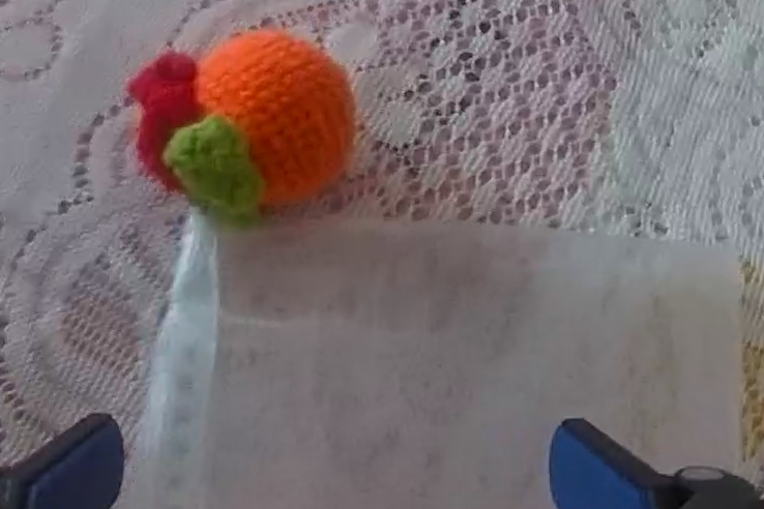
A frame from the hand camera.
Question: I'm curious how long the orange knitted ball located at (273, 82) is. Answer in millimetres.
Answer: That's around 41 mm.

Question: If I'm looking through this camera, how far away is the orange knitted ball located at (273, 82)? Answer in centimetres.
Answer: Somewhere near 17.0 cm.

